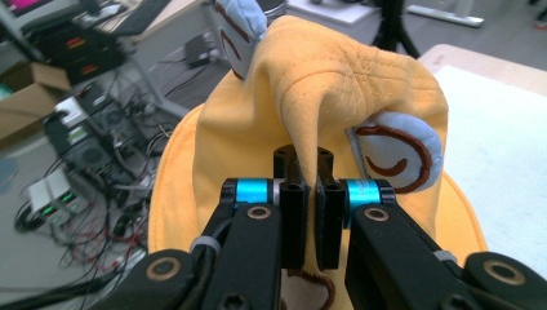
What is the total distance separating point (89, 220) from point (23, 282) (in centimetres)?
33.9

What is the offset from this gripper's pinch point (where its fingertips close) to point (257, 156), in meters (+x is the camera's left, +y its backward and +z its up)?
(0.019, -0.033, 0.005)

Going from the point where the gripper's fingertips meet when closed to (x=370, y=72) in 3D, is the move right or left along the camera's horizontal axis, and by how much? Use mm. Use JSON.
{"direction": "right", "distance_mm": 26}

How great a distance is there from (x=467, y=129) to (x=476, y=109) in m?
0.06

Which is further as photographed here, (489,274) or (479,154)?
(479,154)

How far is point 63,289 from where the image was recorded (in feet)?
3.88

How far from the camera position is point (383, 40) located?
1.45 metres

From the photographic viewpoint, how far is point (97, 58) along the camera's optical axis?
2218 millimetres

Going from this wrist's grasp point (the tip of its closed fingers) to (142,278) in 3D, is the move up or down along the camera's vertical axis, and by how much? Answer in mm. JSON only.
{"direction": "down", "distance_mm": 17}

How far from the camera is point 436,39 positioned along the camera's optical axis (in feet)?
5.95

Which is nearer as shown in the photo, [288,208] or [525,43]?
[288,208]

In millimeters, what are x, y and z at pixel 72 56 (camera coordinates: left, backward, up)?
(1533, -2127, 749)

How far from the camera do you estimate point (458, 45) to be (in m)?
1.73

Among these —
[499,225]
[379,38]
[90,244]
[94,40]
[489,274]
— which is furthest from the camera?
[94,40]

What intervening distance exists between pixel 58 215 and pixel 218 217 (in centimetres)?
166.0

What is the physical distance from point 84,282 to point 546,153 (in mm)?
1553

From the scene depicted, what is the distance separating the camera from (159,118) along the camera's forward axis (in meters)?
1.78

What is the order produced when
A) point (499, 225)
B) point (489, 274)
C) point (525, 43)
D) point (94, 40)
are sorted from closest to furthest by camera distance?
point (489, 274) → point (499, 225) → point (525, 43) → point (94, 40)

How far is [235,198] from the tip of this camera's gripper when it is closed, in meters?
0.04

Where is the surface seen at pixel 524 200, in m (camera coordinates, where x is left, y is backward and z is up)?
(-0.379, -0.417, -0.071)

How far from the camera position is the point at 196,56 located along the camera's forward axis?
2.14 metres

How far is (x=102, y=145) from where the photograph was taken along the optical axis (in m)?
1.28

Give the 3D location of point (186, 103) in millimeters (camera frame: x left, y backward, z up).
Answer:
(570, -1850, 330)

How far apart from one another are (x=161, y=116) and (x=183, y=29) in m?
0.57

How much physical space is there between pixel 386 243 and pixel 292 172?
0.04 meters

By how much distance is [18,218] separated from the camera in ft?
4.71

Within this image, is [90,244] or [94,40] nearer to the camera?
[90,244]
